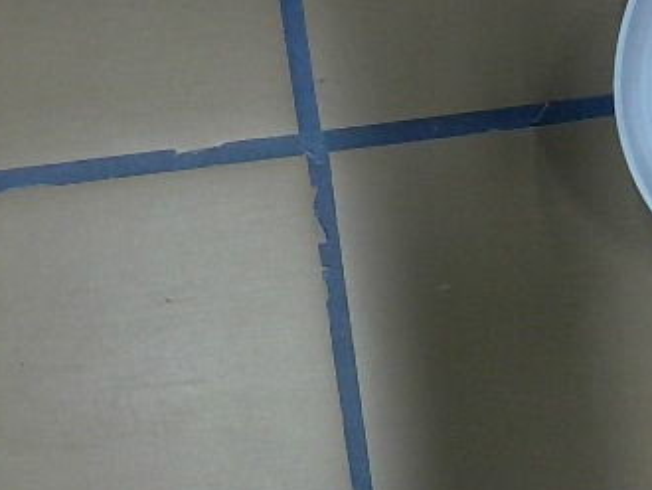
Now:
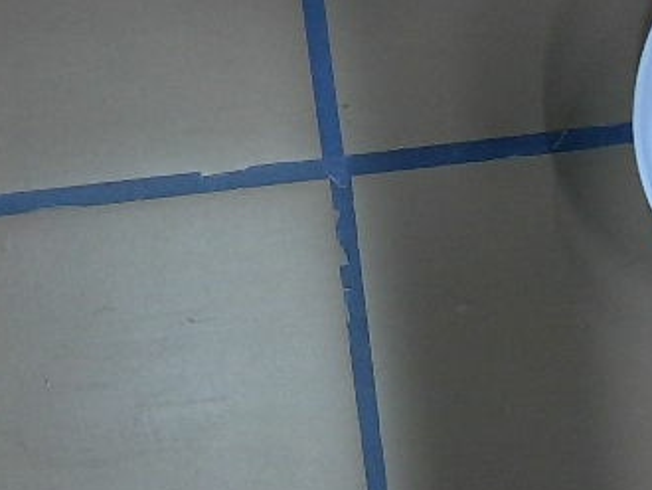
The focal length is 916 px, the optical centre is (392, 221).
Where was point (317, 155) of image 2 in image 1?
[293, 130]
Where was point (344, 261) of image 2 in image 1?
[323, 239]
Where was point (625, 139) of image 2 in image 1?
[607, 111]
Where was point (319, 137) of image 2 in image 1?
[295, 112]
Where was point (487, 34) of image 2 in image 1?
[465, 5]
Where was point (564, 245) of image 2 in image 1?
[547, 221]
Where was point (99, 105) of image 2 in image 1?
[72, 82]
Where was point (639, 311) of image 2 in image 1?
[625, 287]
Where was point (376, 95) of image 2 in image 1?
[353, 69]
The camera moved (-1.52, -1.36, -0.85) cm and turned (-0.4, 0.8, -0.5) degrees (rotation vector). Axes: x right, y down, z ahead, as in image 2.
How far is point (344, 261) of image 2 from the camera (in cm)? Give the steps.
In image 1: (323, 239)
Lens distortion: small
With the camera's turn undone = (323, 239) rotated by (0.4, -0.8, 0.5) degrees = (310, 232)
Shift in x = 310 - 344 = -34 px
Pixels from centre = 310 - 392 = -82 px
Depth = (focal length · move right - pixels from centre · move ahead) / shift = (916 · (-1.52) - (-82) · (-0.85)) / (-34) = (-1392.32 - 69.7) / (-34) = -1462.02 / (-34) = 43.0 cm
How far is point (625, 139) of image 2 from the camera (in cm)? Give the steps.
In image 1: (607, 111)
Lens distortion: small
With the camera's turn undone = (607, 111) rotated by (0.4, -0.8, 0.5) degrees = (595, 107)
Shift in y = 107 - 139 = -32 px
Pixels from centre = 107 - 221 = -114 px
Depth = (focal length · move down - pixels from centre · move ahead) / shift = (916 · (-1.36) - (-114) · (-0.85)) / (-32) = (-1245.76 - 96.9) / (-32) = -1342.66 / (-32) = 42.0 cm
